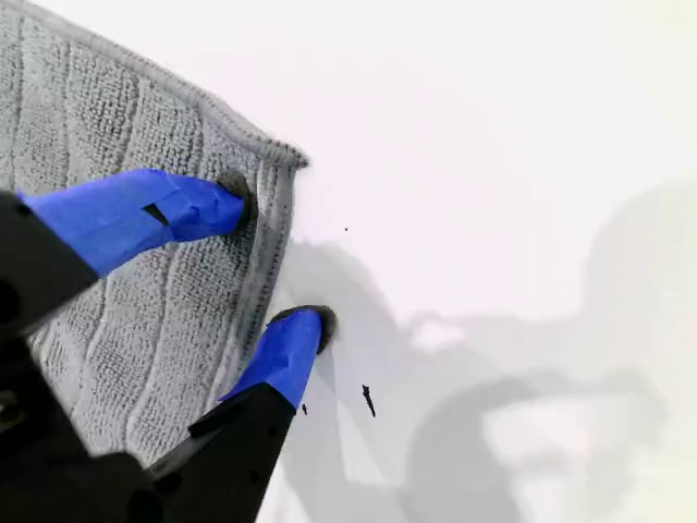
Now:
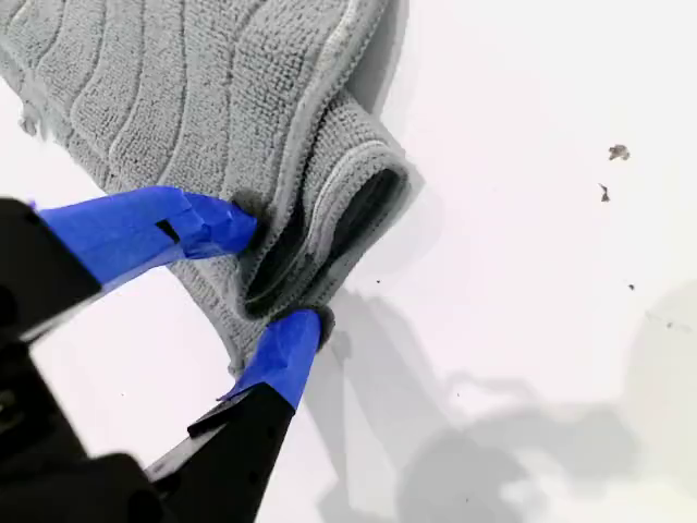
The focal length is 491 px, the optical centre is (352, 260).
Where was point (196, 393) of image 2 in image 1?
out of view
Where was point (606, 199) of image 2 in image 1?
out of view
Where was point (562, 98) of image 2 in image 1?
out of view
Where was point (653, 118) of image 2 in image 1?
out of view
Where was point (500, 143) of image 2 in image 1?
out of view
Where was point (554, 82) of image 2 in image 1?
out of view
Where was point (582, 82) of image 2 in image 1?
out of view
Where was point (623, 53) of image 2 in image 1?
out of view
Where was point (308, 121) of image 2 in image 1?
out of view
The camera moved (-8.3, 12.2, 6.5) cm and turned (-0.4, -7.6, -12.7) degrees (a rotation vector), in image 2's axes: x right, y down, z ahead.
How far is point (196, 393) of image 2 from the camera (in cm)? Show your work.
Same point in image 1: out of view, so can't triangulate
Depth ≈ 17.4 cm
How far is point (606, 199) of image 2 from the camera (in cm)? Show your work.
Same point in image 1: out of view, so can't triangulate
Depth ≈ 9.5 cm
